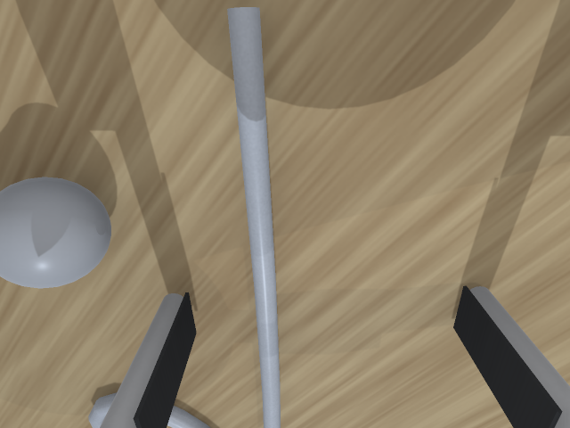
The spot at pixel (6, 311) has a depth from the camera of 119 millimetres.
Measured from the camera, the closer of the bulb seen at (51, 232) and the spot at pixel (370, 308) is the bulb seen at (51, 232).
In this image, the depth of the spot at pixel (384, 395) is roughly 131 millimetres.
In this photo, of the spot at pixel (117, 309) and the spot at pixel (44, 158), the more distant one is the spot at pixel (117, 309).
From the lens, the spot at pixel (403, 9) is about 73 millimetres away.
Seen from the camera, the spot at pixel (560, 333) lies at a depth of 113 millimetres.
The straight-line distance between the bulb seen at (51, 232) and the spot at pixel (384, 395) is 125 millimetres.
